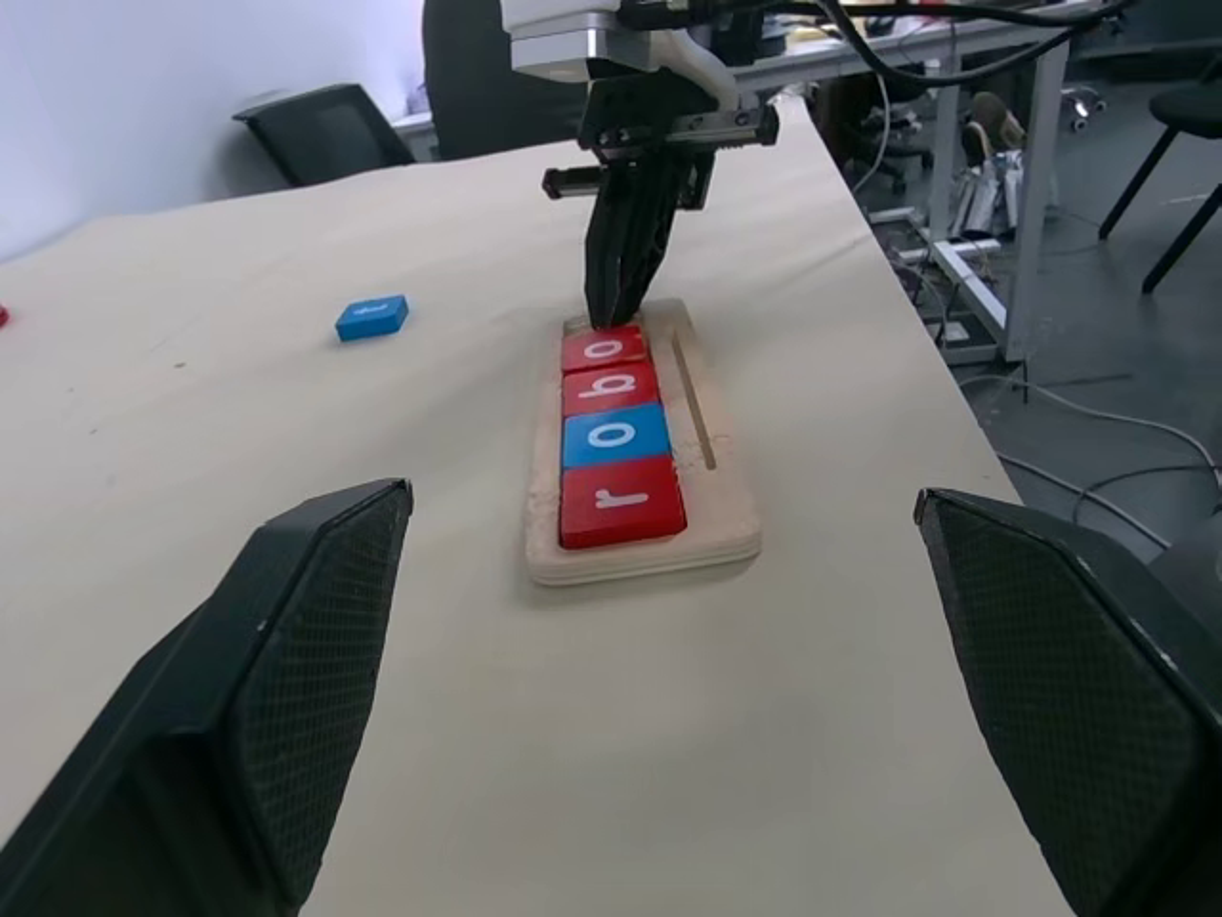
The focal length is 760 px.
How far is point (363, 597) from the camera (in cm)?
8.2
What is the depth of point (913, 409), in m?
0.252
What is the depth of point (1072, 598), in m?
0.070
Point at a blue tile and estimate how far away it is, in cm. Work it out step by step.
Pixel: (625, 434)
Endpoints: (563, 444), (667, 428)
Apparent size = √((667 − 563)² + (444 − 428)²) = 105 px
True size ≈ 3.4 cm
Distance = focal length × true size / apparent size = 760 × 3.4 / 105 = 24.6 cm
